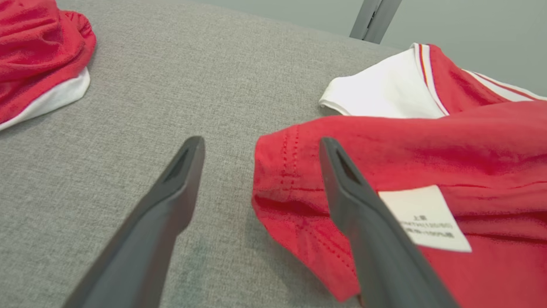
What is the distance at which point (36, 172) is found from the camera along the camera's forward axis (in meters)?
0.145

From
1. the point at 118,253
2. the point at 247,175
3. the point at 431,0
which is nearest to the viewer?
the point at 118,253

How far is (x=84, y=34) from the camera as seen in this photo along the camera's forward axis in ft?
0.708

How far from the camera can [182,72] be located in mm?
224

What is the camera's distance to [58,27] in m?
0.177

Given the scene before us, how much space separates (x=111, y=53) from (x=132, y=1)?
130 millimetres

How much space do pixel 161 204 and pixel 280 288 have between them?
89 mm

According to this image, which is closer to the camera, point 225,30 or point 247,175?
point 247,175

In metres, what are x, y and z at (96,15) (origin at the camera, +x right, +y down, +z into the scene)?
(-0.182, -0.142, 0.268)

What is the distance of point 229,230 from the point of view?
0.151 meters

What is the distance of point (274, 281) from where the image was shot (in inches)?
5.56

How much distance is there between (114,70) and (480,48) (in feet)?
2.502

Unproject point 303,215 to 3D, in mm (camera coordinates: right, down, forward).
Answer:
(13, 27, 133)

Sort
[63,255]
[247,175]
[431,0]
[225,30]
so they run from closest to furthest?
1. [63,255]
2. [247,175]
3. [225,30]
4. [431,0]

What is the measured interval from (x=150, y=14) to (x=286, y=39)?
0.150 metres

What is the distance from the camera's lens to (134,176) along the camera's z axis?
0.157m

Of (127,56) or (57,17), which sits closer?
(57,17)

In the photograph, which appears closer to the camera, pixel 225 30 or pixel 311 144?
pixel 311 144

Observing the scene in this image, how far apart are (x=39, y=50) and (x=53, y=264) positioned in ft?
0.436

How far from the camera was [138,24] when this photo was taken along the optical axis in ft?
0.873

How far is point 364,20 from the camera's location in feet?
2.039

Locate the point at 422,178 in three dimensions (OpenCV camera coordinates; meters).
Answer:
(0.072, 0.012, 0.143)

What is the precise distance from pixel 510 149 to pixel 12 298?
242mm
